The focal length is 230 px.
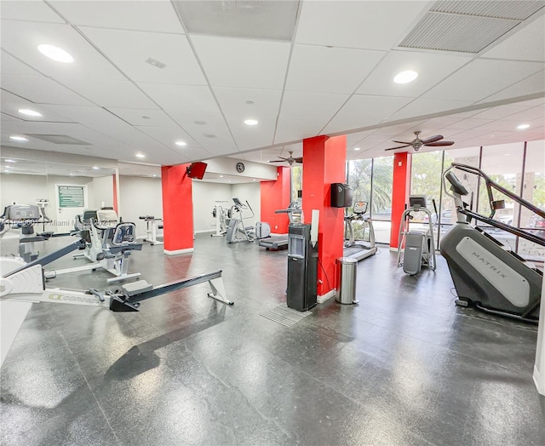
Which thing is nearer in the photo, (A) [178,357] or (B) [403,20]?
(B) [403,20]

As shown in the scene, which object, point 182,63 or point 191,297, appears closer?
point 182,63

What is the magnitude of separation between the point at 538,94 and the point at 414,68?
5.47 feet

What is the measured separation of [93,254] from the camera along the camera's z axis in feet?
19.0

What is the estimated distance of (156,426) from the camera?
66.4 inches

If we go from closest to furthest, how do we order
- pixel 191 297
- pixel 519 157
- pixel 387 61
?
pixel 387 61, pixel 191 297, pixel 519 157

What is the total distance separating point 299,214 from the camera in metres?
4.37

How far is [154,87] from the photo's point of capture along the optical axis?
2.28 m

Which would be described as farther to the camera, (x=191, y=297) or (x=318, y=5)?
(x=191, y=297)

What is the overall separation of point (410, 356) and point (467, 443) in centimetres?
93

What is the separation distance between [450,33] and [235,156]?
6912mm

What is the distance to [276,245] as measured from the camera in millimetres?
7824

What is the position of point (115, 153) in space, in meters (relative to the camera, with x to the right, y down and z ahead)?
(-3.67, -1.62, 5.48)

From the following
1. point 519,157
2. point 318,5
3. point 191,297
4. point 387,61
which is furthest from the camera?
point 519,157

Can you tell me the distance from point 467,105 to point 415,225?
343 inches

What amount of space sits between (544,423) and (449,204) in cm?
758

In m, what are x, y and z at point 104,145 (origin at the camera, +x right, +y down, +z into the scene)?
(-3.41, -1.56, 4.76)

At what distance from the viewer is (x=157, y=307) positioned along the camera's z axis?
3.67 metres

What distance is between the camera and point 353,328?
3.04m

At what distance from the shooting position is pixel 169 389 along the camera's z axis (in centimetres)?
204

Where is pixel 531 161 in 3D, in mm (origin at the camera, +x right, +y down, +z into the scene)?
(6771, -1612, 6129)

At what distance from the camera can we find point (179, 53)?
5.73ft

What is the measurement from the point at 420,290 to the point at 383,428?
3391 mm
